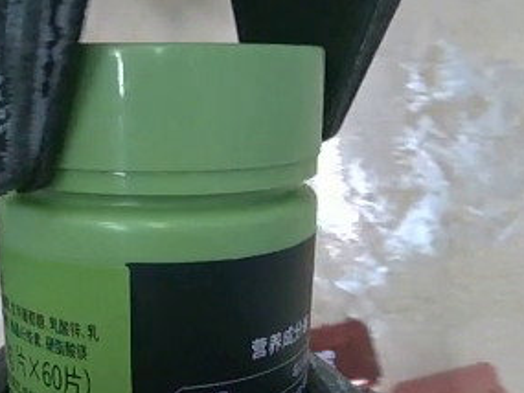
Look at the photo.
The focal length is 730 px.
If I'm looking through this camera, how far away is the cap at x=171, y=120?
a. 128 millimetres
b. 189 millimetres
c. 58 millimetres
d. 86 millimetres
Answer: d.
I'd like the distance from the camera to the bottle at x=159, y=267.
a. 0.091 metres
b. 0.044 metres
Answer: a.
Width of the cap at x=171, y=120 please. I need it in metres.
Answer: 0.018 metres
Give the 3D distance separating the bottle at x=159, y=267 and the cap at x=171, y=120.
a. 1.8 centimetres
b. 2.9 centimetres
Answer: a.
